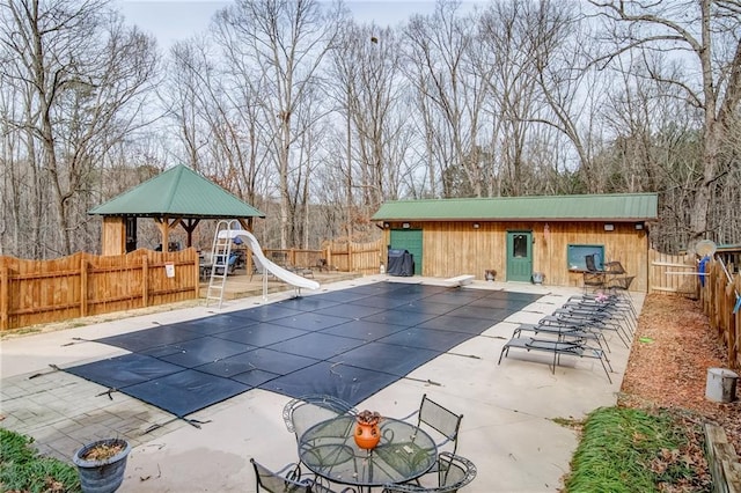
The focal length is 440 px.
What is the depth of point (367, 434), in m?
2.891
